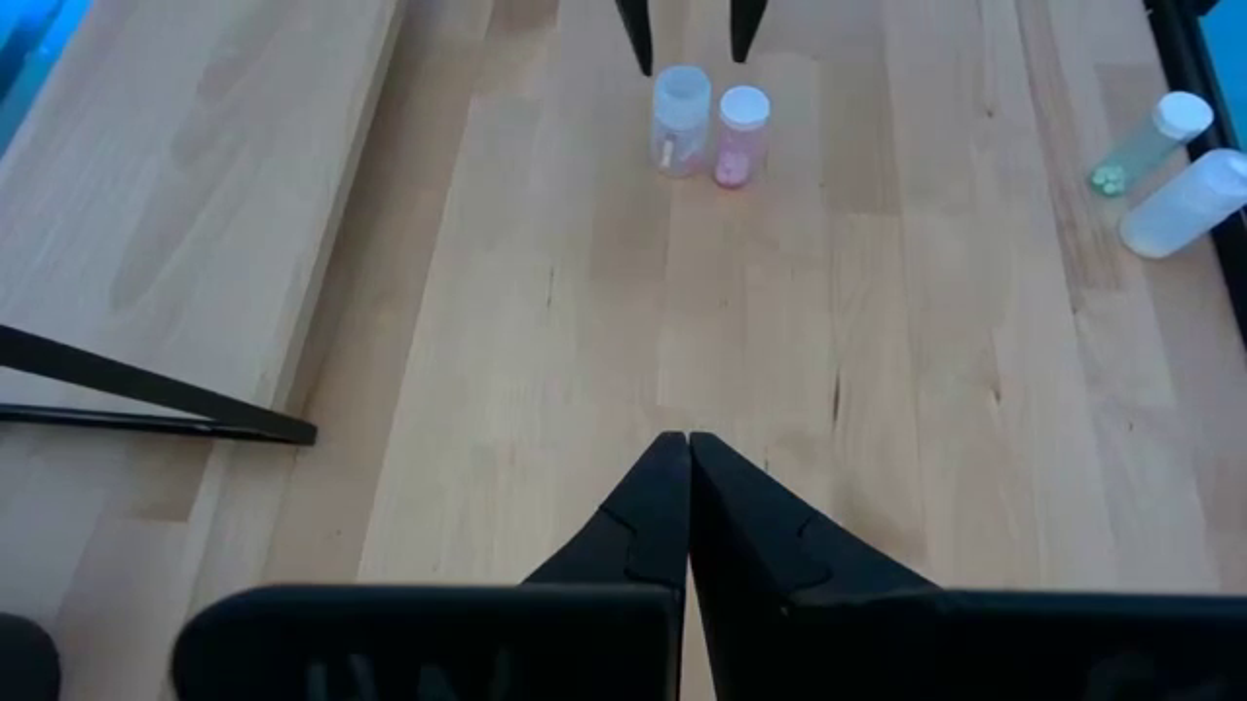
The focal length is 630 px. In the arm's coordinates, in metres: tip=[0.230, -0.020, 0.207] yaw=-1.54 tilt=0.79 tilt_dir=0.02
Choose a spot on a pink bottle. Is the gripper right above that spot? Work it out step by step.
Pink bottle: at (743, 106)
Spot straight below the gripper: (647, 585)
Offset right in the image ≈ 0.053 m
Offset up in the image ≈ 0.238 m
Image right, in the arm's axes = (cos(yaw), sin(yaw)) = (cos(-1.54), sin(-1.54)) = (0.031, -1.000)
Image up, in the arm's axes = (-sin(yaw), cos(yaw)) = (1.000, 0.031)
Move = offset right × image right + offset up × image up = 0.053 × (0.031, -1.000) + 0.238 × (1.000, 0.031) = (0.240, -0.046) m
Target = tip + move = (0.230, -0.020) + (0.240, -0.046) = (0.470, -0.066) m
Distance to move = √(0.240² + (-0.046)²) = 0.244 m
Lined up (within 0.02 m)? 0.244 ≥ 0.02, so no
